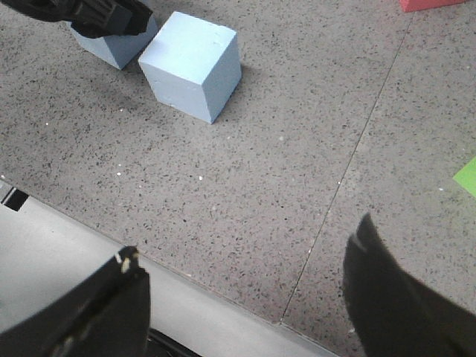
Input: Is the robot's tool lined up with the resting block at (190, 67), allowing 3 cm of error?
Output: no
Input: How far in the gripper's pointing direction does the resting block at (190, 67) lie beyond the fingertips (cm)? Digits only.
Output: 20.4
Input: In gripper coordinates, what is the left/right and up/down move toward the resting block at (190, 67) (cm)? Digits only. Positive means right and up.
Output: (-4.0, 4.5)
